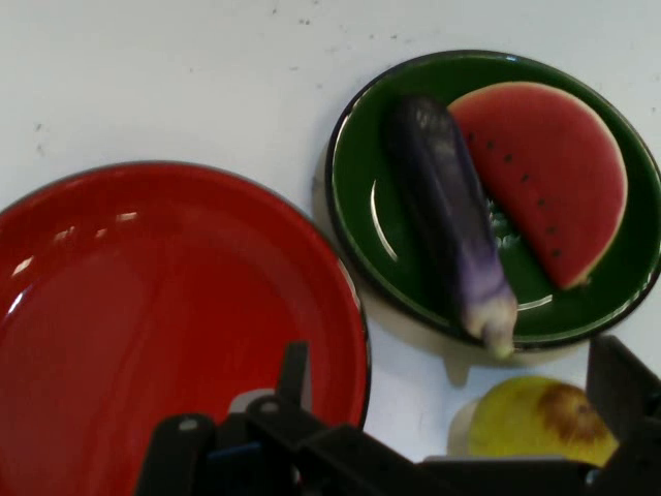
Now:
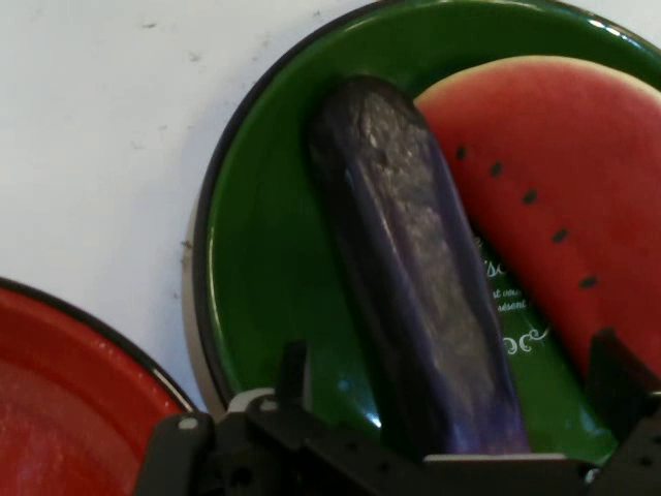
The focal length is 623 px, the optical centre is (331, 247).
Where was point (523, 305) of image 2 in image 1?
[505, 221]
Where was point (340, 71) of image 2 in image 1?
[404, 91]
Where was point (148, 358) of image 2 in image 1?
[304, 215]
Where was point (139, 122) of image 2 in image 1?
[289, 116]
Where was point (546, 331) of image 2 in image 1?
[519, 236]
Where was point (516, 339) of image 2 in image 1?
[502, 238]
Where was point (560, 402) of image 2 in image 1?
[525, 273]
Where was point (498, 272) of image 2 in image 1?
[491, 203]
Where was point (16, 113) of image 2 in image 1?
[222, 107]
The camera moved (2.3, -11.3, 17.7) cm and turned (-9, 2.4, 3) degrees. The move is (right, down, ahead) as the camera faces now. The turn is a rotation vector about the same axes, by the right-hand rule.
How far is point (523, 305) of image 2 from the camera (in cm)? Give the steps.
Same point in image 1: (505, 221)
Lens distortion: small
With the camera's turn undone = (505, 221) rotated by (9, -2.4, -3) degrees = (476, 114)
Disparity in y = 114 - 305 = -191 px
Pixels from centre = 114 - 247 = -133 px
Depth = (focal length * move down - pixels from centre * move ahead) / disparity = (623 * (-11.3) - (-133) * 17.7) / (-191) = (-7039.9 - (-2354.1)) / (-191) = -4685.8 / (-191) = 24.5 cm
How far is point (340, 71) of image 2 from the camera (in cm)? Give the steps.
Same point in image 1: (404, 91)
Lens distortion: small
With the camera's turn undone = (404, 91) rotated by (9, -2.4, -3) degrees = (370, -21)
Disparity in y = -21 - 71 = -92 px
Pixels from centre = -21 - 247 = -268 px
Depth = (focal length * move down - pixels from centre * move ahead) / disparity = (623 * (-11.3) - (-268) * 17.7) / (-92) = (-7039.9 - (-4743.6)) / (-92) = -2296.3 / (-92) = 25.0 cm
